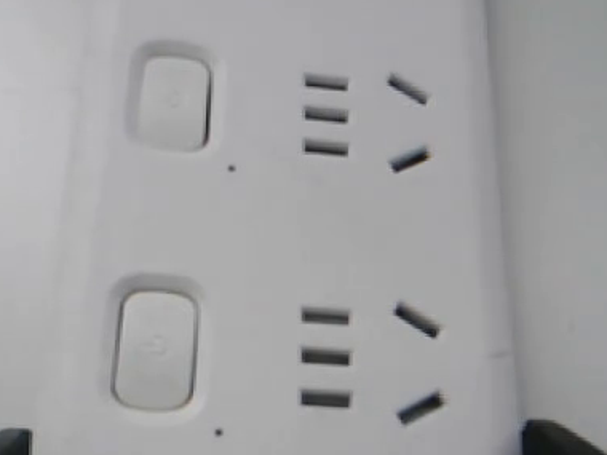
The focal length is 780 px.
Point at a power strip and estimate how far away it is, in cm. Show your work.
Pixel: (280, 396)
Endpoints: (63, 276), (502, 276)
Size in pixels = 502 - 63 = 439 px
Real size ≈ 6.9 cm
Distance from the camera = focal length · real size / size in pixels = 780 · 6.9 / 439 = 12.3 cm
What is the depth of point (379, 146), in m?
0.130
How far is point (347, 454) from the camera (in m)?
0.112
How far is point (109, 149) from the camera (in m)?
0.123
